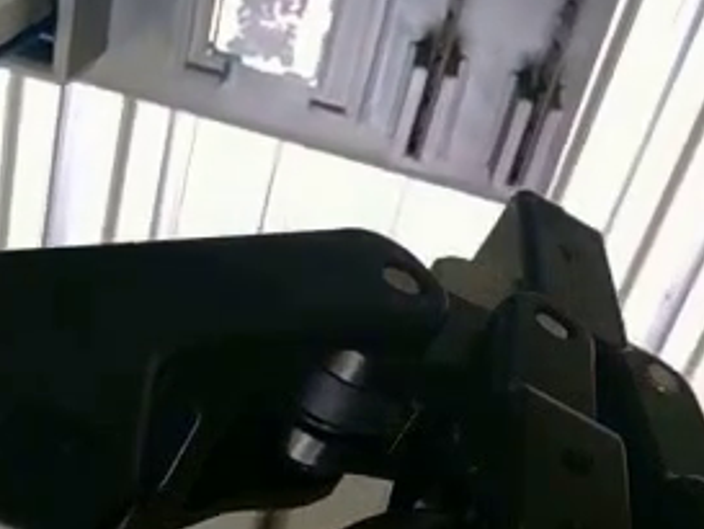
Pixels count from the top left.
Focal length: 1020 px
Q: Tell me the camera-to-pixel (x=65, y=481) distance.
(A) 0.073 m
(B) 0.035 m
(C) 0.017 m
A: (A)
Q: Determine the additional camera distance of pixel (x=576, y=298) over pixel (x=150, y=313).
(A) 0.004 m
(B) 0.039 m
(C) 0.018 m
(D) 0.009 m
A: (B)
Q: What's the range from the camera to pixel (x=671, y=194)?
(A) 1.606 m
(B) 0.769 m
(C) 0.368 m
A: (C)
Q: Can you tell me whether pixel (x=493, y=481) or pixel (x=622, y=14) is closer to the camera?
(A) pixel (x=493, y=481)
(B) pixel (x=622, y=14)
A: (A)
